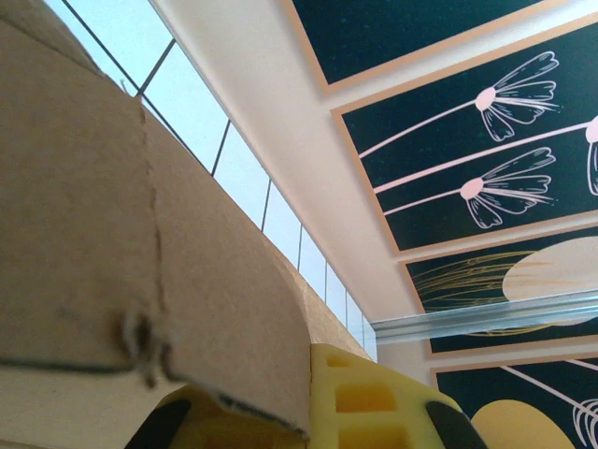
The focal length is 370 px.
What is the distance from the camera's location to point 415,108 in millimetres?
449

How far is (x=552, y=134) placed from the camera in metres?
0.464

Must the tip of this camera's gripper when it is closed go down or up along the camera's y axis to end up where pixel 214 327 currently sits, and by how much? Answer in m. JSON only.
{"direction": "up", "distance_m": 0.017}

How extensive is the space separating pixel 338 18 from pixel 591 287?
719 millimetres

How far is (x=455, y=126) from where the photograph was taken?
0.465 metres

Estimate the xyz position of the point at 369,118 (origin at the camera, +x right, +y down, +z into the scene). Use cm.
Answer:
(9.1, -13.6, 46.3)

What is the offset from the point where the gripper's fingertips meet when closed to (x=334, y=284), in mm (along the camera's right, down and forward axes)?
(61, 65, 538)

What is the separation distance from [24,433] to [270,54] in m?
0.382

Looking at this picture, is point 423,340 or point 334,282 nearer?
point 334,282

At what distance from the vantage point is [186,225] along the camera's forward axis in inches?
2.82

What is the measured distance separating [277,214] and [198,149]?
0.524 ft

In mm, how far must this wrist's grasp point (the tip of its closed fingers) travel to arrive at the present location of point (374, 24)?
382

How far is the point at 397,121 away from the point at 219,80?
0.729 feet

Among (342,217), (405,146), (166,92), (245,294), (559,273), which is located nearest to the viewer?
(245,294)

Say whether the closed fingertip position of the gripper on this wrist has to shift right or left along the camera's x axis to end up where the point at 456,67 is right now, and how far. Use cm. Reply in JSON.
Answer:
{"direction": "right", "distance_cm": 17.6}

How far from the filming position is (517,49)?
389 mm

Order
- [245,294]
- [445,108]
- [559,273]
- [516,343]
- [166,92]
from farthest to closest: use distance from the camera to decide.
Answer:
1. [516,343]
2. [559,273]
3. [445,108]
4. [166,92]
5. [245,294]

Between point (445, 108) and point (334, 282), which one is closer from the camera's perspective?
point (445, 108)

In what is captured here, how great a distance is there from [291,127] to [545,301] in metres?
0.652

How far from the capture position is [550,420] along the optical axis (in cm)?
66.2

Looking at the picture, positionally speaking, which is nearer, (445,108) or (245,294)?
(245,294)

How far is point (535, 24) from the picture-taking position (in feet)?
1.216

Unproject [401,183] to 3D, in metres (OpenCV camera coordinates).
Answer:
(0.153, -0.063, 0.543)

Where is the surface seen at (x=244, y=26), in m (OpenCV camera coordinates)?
(-0.055, -0.209, 0.384)

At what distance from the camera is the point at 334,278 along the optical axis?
2.112 ft

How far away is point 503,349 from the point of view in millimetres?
763

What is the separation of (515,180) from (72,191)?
588mm
